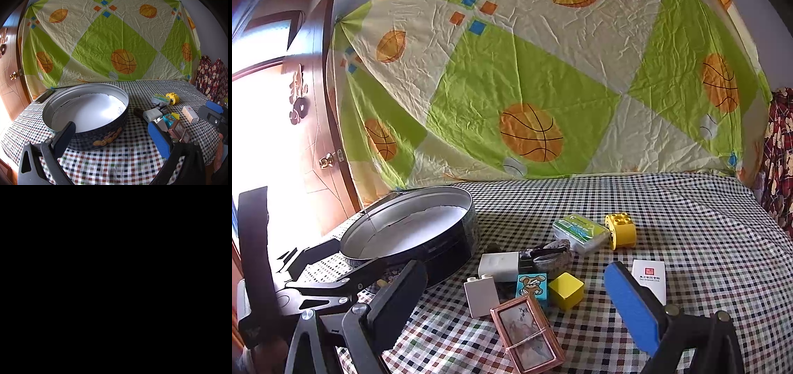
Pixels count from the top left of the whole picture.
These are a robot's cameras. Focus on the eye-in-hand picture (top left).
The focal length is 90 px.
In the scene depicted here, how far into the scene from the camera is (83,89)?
1.204ft

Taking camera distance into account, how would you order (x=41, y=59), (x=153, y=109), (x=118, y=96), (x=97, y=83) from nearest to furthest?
(x=153, y=109)
(x=118, y=96)
(x=97, y=83)
(x=41, y=59)

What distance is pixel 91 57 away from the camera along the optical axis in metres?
0.46

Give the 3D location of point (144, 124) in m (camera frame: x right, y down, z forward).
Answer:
(0.097, 0.080, 0.233)

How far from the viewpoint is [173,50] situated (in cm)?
43.6

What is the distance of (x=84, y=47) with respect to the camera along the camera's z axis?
41.4 centimetres

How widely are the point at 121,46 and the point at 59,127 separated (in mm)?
486

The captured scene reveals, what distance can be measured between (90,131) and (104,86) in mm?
234

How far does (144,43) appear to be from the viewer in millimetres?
424

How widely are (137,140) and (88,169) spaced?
0.13 metres

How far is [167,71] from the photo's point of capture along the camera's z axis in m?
0.52

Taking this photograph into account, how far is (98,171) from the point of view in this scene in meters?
0.12

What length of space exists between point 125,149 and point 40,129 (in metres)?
0.28

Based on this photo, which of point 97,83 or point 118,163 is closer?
point 118,163

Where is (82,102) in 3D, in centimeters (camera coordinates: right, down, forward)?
(-11.8, 2.0, 34.7)

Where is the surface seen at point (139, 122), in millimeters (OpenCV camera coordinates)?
(84, 74, 244)

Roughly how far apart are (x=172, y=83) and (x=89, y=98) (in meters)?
0.56

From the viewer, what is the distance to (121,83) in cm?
52.7

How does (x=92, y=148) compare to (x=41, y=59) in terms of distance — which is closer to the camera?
(x=92, y=148)

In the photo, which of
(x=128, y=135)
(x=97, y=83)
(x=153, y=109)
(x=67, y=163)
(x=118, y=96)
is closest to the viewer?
(x=67, y=163)

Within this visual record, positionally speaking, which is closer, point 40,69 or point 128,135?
point 128,135

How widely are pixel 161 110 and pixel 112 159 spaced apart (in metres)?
0.20

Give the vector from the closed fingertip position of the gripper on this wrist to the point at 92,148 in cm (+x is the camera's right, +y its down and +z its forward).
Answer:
(-4.0, 8.0, 3.5)

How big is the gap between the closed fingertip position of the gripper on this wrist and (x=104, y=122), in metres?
0.12

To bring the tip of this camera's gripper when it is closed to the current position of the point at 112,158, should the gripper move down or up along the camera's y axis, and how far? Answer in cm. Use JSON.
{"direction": "down", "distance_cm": 9.5}

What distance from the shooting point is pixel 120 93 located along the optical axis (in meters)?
0.31

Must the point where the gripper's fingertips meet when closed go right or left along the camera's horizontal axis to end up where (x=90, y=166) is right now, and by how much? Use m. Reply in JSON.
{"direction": "left", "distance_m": 0.043}
